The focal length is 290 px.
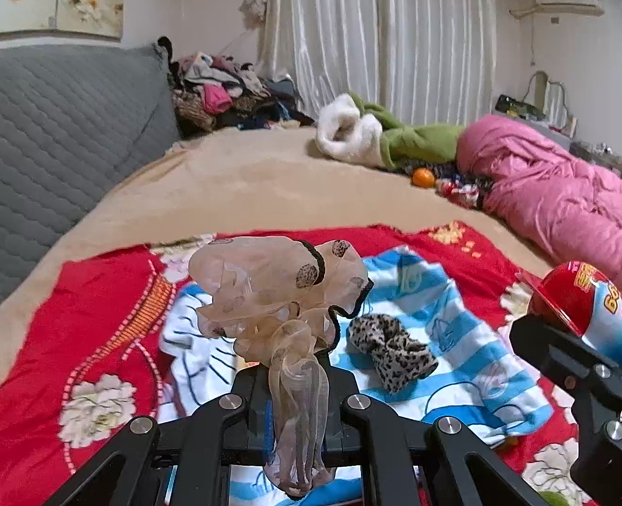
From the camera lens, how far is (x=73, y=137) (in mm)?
593

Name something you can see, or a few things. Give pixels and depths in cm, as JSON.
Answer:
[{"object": "sheer beige scrunchie", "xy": [279, 290], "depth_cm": 9.2}, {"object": "leopard-print scrunchie", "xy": [390, 356], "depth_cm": 25.4}, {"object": "blue striped cloth", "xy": [444, 348], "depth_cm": 29.4}, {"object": "red floral blanket", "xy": [89, 333], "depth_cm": 27.9}]

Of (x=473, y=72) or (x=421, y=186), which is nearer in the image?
(x=421, y=186)

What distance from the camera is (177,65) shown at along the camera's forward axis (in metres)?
1.477

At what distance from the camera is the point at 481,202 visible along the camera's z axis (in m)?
0.644

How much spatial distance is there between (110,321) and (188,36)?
2.561m

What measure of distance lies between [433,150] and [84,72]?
116.6cm

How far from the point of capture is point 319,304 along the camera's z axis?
0.336ft

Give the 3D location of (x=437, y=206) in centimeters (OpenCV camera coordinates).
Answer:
(31.0, -11.6, 66.6)

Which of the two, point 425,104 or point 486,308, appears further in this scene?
point 425,104

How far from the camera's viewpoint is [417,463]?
6.3cm

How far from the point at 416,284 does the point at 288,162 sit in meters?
0.694

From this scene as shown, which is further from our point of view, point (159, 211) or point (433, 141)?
point (433, 141)

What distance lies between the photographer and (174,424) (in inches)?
2.66

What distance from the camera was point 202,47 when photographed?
1.889 m

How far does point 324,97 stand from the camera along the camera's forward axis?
7.162ft

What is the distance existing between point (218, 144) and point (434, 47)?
2.220 m

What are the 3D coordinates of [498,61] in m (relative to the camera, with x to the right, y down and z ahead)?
(1.917, -1.965, 2.033)
